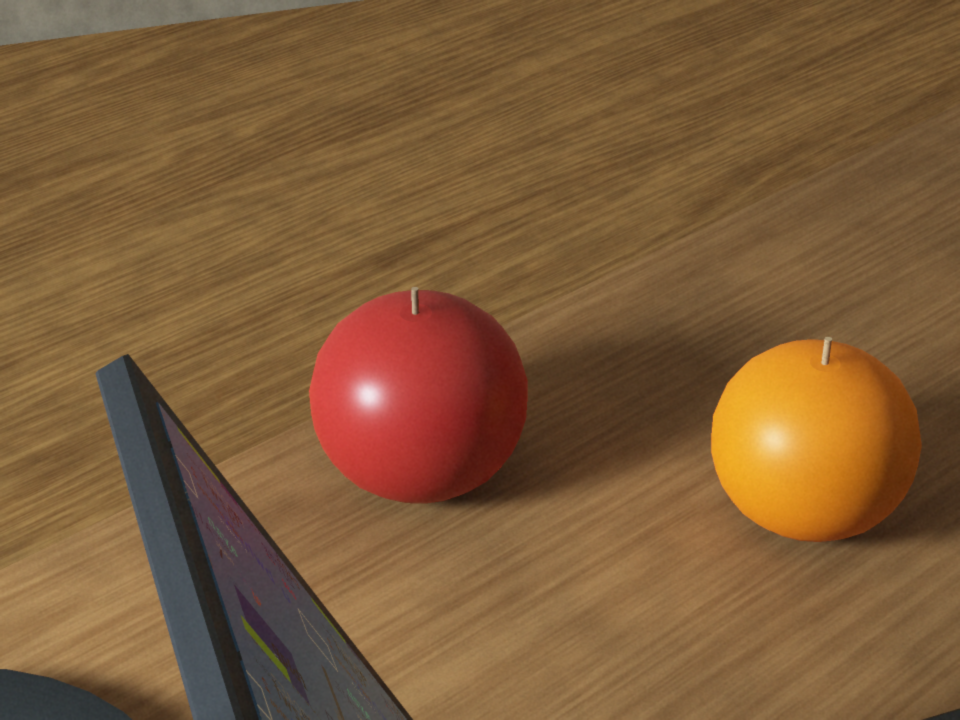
Q1. Please compare the surface at (627, 427) and the surface at (568, 7) and say which is nearer to the camera.
a. the surface at (627, 427)
b. the surface at (568, 7)
A1. a

Q2. distance camera the surface at (291, 658)
a. 1140 millimeters
b. 496 millimeters
c. 327 millimeters
d. 752 millimeters
A2. c

Q3. depth of the surface at (445, 81)
a. 2769 millimeters
b. 1323 millimeters
A3. a

Q4. Estimate how far from the lens the surface at (183, 662) is.
a. 1963 millimeters
b. 1023 millimeters
c. 533 millimeters
d. 278 millimeters
A4. d

Q5. I want to know how far the surface at (716, 462) is from the camera.
a. 592 millimeters
b. 162 millimeters
c. 384 millimeters
d. 249 millimeters
A5. a

Q6. Distance between the surface at (627, 427) and the surface at (183, 662) please
a. 1754 millimeters
b. 188 millimeters
c. 833 millimeters
d. 396 millimeters
A6. d

Q7. How far is the surface at (568, 7) from the surface at (716, 462)?
a. 1462 millimeters
b. 2509 millimeters
A7. b

Q8. From where this photo was taken, how far away is the surface at (908, 1)?
a. 6562 millimeters
b. 3014 millimeters
A8. b

